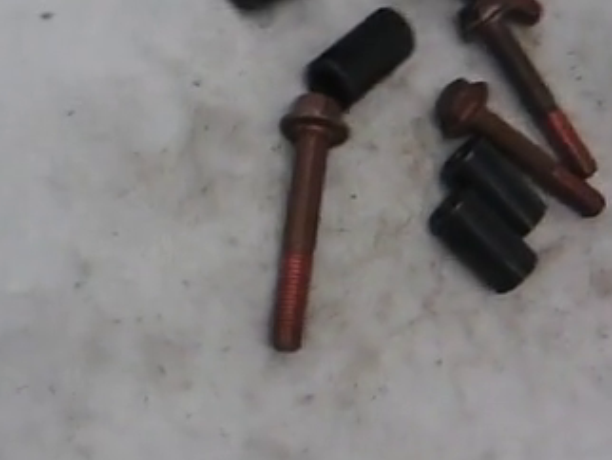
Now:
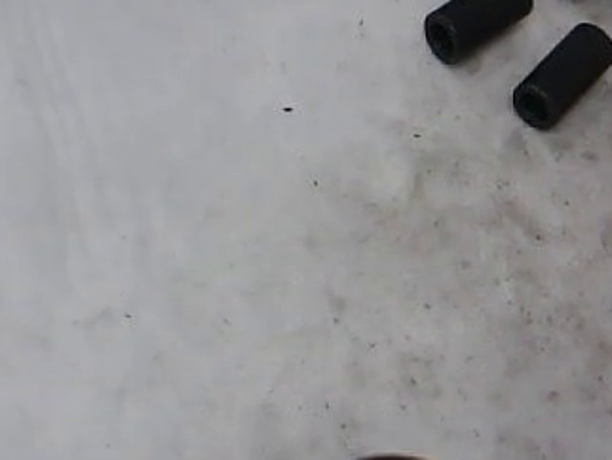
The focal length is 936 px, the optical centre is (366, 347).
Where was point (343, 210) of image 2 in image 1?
[99, 153]
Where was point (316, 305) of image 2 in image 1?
[55, 263]
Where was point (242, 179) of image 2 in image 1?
out of view
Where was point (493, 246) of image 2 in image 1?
[264, 226]
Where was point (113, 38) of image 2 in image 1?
out of view
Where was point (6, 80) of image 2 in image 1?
out of view
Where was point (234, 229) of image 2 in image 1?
out of view
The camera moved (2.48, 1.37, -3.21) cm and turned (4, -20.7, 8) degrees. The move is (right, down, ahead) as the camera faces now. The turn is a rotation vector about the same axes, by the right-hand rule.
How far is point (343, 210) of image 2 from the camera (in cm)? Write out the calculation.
Same point in image 1: (99, 153)
Lens distortion: small
Corrected for the turn = (99, 153) rotated by (-4, 20.7, -8) degrees = (426, 241)
Shift in x = 426 - 343 = 83 px
Pixels from centre = 426 - 366 = 60 px
Depth = (focal length * move right - pixels from centre * move ahead) / shift = (936 * 2.48 - 60 * (-3.21)) / 83 = (2321.28 - (-192.6)) / 83 = 2513.88 / 83 = 30.3 cm
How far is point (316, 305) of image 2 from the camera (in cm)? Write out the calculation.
Same point in image 1: (55, 263)
Lens distortion: small
Corrected for the turn = (55, 263) rotated by (-4, 20.7, -8) degrees = (400, 350)
Shift in x = 400 - 316 = 84 px
Pixels from centre = 400 - 366 = 34 px
Depth = (focal length * move right - pixels from centre * move ahead) / shift = (936 * 2.48 - 34 * (-3.21)) / 84 = (2321.28 - (-109.14)) / 84 = 2430.42 / 84 = 28.9 cm
